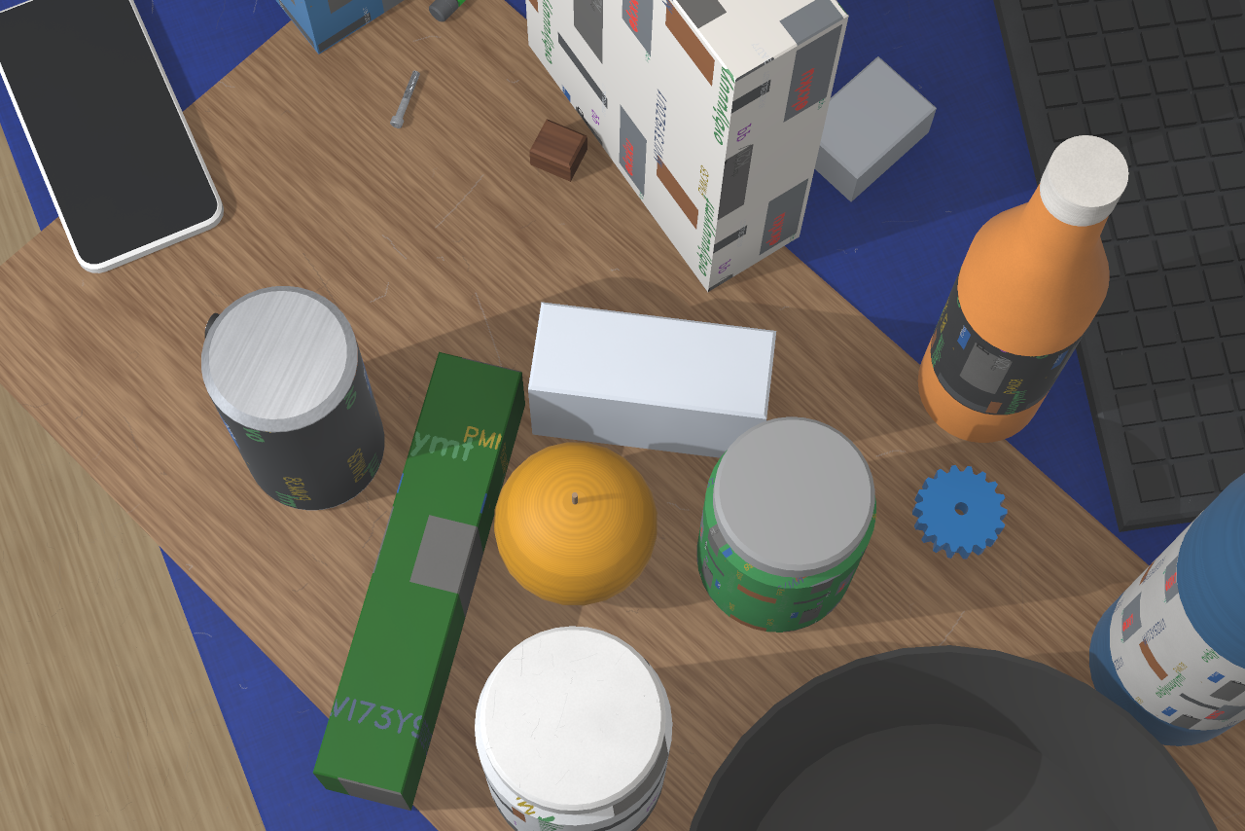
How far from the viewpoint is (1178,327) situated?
97.2 centimetres

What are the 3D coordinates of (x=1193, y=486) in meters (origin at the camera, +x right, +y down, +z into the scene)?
(0.268, 0.033, 0.944)

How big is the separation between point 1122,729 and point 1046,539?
10.7cm

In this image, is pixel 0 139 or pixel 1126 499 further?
pixel 0 139

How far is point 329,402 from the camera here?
84.2cm

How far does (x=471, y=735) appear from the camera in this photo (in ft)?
3.007

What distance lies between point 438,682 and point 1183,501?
1.172ft

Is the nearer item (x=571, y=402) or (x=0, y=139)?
(x=571, y=402)

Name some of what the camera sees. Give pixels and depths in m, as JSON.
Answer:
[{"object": "jar", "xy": [574, 733], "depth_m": 0.799}, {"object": "block", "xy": [558, 150], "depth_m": 0.996}]

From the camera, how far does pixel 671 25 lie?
82.1cm

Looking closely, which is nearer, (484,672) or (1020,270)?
(1020,270)

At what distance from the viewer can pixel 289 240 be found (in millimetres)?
997

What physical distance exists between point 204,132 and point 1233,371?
1.708 feet

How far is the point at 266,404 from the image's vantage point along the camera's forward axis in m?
0.839

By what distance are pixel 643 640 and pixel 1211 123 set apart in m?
0.389

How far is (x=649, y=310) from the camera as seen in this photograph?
98.7 centimetres

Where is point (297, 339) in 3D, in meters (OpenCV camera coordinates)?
(-0.137, -0.032, 0.849)

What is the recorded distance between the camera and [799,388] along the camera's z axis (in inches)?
38.36
